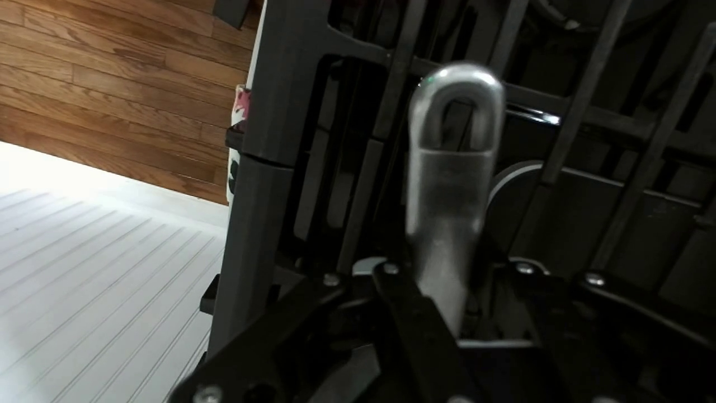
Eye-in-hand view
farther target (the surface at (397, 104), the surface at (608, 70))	the surface at (608, 70)
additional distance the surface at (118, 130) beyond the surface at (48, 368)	0.63 meters
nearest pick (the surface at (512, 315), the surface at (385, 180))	the surface at (512, 315)
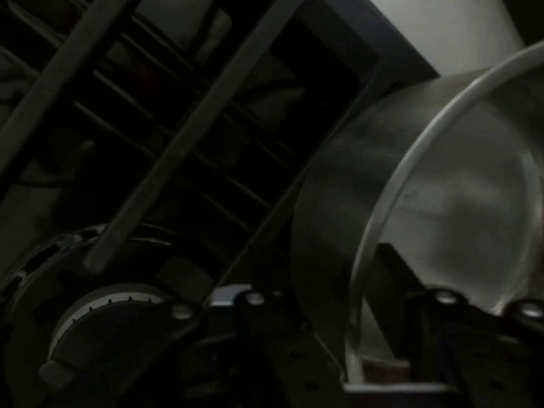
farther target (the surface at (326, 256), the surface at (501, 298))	the surface at (501, 298)
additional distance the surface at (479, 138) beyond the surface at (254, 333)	0.11 meters
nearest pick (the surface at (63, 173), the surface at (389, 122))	the surface at (389, 122)
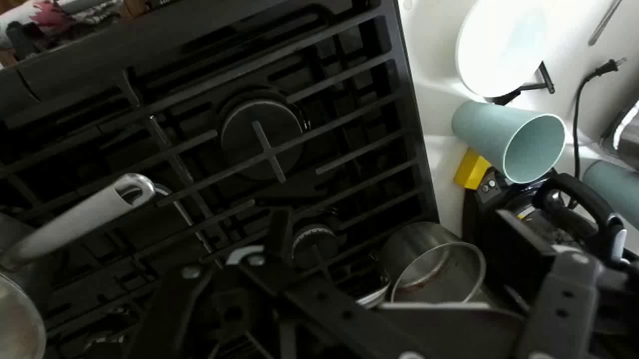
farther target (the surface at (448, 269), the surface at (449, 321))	the surface at (448, 269)
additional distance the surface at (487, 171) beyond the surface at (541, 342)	0.50 meters
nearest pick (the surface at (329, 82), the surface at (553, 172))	the surface at (329, 82)
